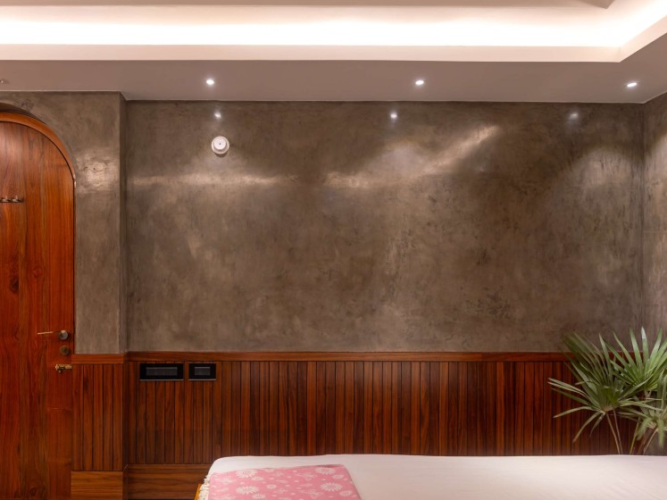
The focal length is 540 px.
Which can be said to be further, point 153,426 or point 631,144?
point 631,144

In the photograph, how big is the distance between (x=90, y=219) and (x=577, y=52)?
3.08m

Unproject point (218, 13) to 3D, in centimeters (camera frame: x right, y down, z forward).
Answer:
(-66, -132, 310)

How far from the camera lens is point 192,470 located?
3478 millimetres

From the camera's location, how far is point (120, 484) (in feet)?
10.6

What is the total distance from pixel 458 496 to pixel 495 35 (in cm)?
266

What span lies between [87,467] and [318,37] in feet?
9.97

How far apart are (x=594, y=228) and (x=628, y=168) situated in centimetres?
48

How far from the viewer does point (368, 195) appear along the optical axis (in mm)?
3852

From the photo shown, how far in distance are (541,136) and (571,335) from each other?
4.56ft

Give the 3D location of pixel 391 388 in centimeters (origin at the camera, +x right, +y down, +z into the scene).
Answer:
(39, 96, 375)

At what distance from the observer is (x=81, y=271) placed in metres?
3.32

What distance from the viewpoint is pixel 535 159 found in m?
4.04

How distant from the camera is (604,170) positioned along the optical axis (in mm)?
4097

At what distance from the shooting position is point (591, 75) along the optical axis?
3.61 metres

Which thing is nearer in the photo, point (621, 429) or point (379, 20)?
point (379, 20)

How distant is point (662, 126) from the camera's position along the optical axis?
3.96 meters

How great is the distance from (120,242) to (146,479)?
1.61 metres

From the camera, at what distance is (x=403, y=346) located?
3.80 m

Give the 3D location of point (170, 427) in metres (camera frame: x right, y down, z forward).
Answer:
(-1.11, 1.21, 3.51)
